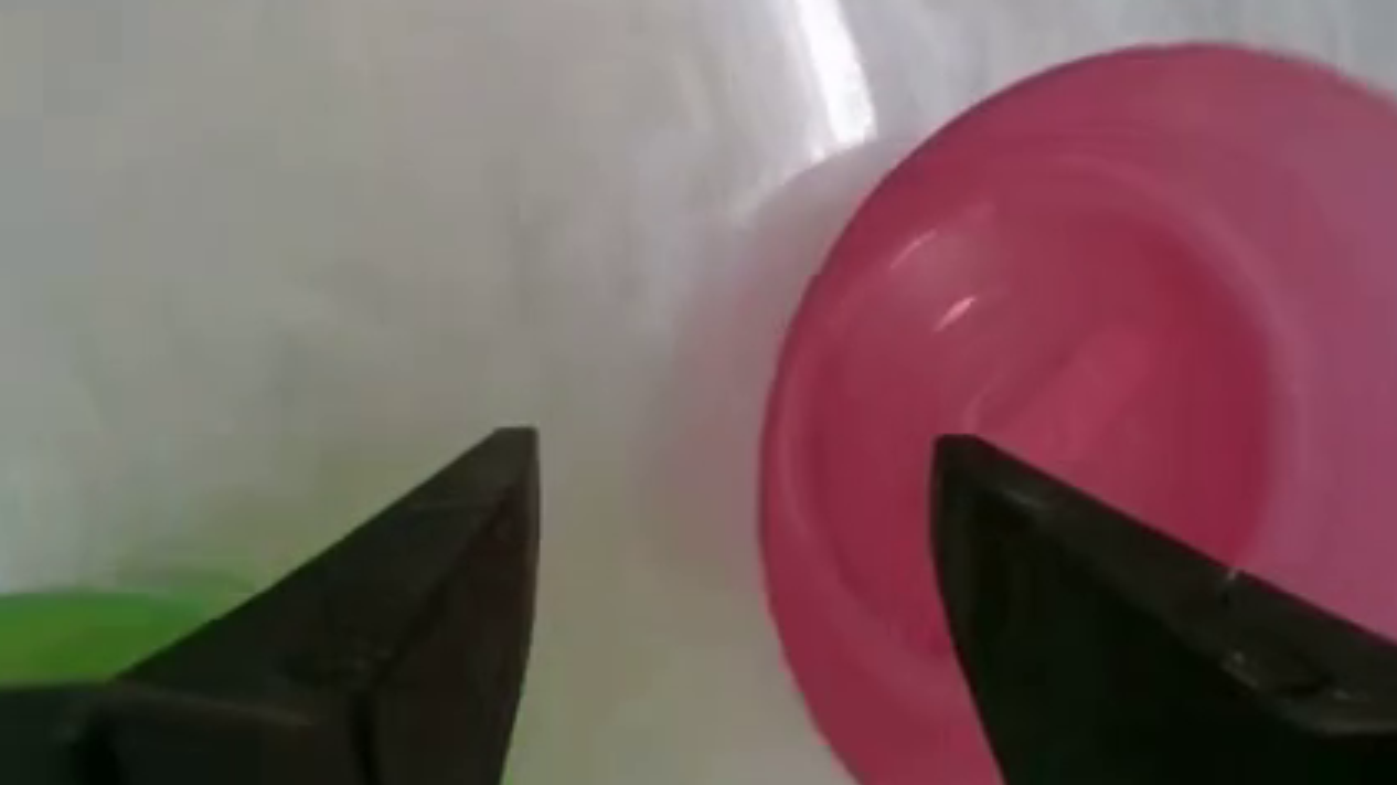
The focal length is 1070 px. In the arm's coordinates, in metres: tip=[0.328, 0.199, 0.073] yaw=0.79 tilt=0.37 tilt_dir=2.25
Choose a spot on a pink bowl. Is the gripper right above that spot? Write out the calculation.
Pink bowl: at (1190, 455)
Where the gripper would land: (677, 405)
Error right in the image ≈ 0.098 m
Error up in the image ≈ -0.010 m
Image right, in the arm's axes = (cos(yaw), sin(yaw)) = (cos(0.79), sin(0.79)) = (0.704, 0.710)
Image up, in the arm's axes = (-sin(yaw), cos(yaw)) = (-0.710, 0.704)
Move = error right · image right + error up · image up = 0.098 · (0.704, 0.710) + (-0.010) · (-0.710, 0.704) = (0.076, 0.063) m
New position = tip + move = (0.328, 0.199) + (0.076, 0.063) = (0.404, 0.262) m
Distance to move = √(0.076² + 0.063²) = 0.099 m
Lined up (within 0.02 m)? 0.099 ≥ 0.02, so no
